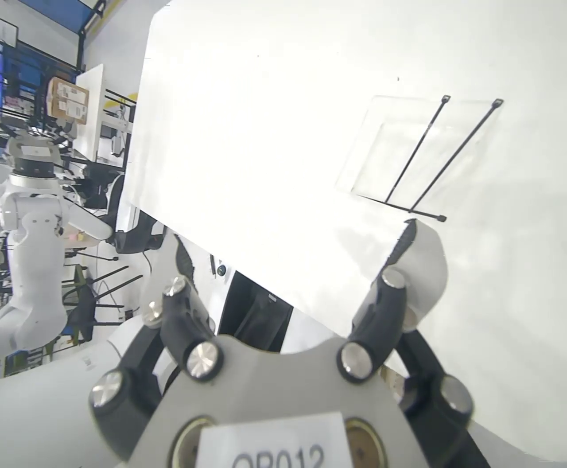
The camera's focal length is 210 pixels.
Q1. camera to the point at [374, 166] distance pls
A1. Roughly 8.9 inches

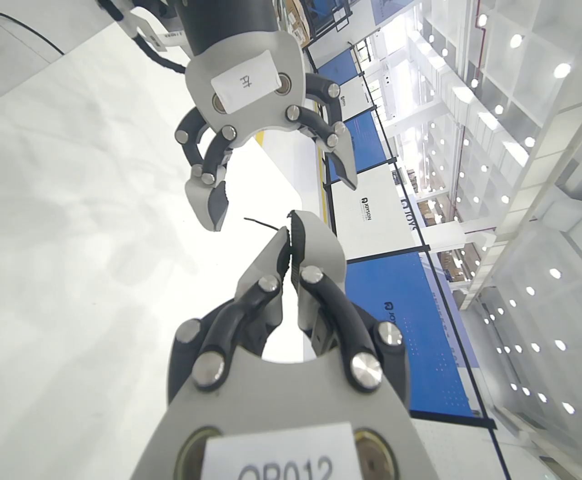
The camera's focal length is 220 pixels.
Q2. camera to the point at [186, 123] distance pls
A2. Roughly 5.4 inches

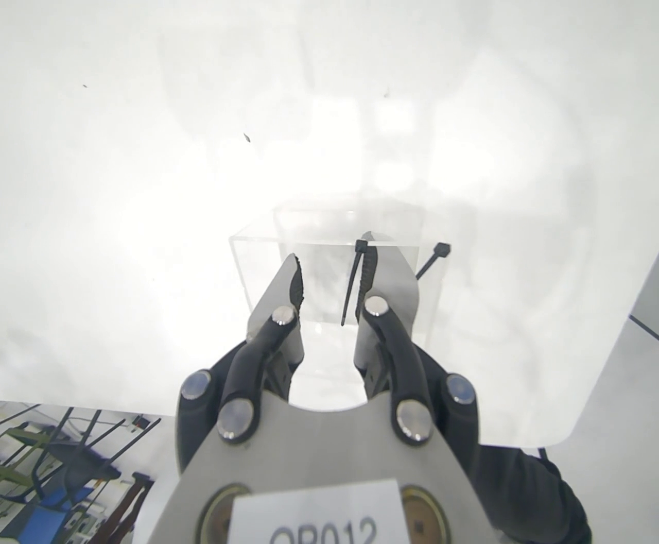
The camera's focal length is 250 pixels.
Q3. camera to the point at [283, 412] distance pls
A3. Roughly 2.5 inches

